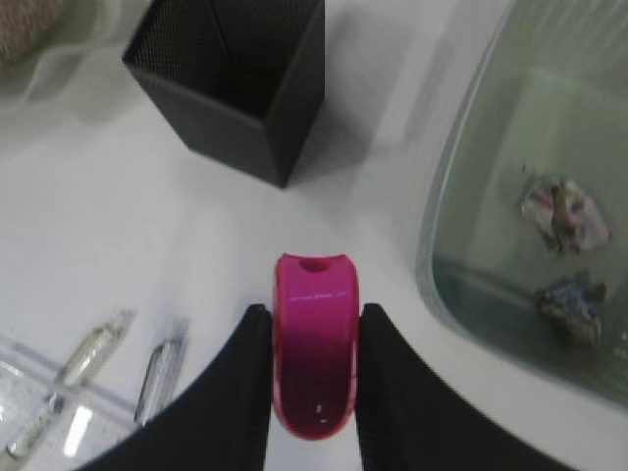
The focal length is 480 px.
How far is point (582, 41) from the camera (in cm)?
29.9
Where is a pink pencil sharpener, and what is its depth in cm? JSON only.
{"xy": [316, 343], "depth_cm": 10.6}
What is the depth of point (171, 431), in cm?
6.8
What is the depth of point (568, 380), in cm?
22.1
